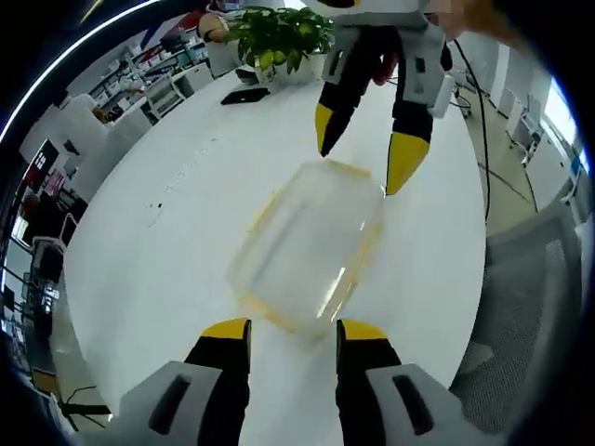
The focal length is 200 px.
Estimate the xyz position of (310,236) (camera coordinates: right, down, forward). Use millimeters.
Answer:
(21, 8, 257)

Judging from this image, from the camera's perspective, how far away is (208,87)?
0.74 meters

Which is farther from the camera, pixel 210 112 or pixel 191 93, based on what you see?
pixel 191 93

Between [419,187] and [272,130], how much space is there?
317mm

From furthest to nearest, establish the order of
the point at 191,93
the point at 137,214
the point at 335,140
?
1. the point at 191,93
2. the point at 137,214
3. the point at 335,140

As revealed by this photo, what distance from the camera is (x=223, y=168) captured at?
0.35 metres

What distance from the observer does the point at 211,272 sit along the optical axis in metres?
0.25

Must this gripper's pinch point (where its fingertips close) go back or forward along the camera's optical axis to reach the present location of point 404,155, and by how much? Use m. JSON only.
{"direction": "back", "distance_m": 0.020}

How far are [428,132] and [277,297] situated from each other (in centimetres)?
22.1

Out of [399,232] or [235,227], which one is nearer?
[399,232]

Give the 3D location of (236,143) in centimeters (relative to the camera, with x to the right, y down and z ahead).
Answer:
(-12.8, -19.1, 39.1)

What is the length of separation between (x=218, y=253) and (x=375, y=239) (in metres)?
0.21

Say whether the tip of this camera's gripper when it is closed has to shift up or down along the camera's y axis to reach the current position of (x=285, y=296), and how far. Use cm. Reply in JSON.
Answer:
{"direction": "down", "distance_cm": 2.8}

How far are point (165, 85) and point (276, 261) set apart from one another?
125.75 inches

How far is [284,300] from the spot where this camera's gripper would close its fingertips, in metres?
0.10

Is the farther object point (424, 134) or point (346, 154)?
point (346, 154)

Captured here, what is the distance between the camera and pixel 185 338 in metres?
0.21

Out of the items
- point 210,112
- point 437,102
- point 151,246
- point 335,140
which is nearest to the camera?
point 437,102

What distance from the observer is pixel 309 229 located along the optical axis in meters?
0.26

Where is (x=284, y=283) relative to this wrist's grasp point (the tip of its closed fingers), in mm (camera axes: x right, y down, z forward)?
(-9, 14, 108)

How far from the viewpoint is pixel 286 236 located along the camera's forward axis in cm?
26.2

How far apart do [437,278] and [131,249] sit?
0.54m

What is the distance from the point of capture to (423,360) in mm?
155

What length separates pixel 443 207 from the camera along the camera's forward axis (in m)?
0.24

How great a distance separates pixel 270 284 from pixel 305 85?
24.02 inches

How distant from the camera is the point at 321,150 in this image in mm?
172

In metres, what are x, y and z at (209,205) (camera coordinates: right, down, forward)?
(-0.146, -0.042, 0.314)
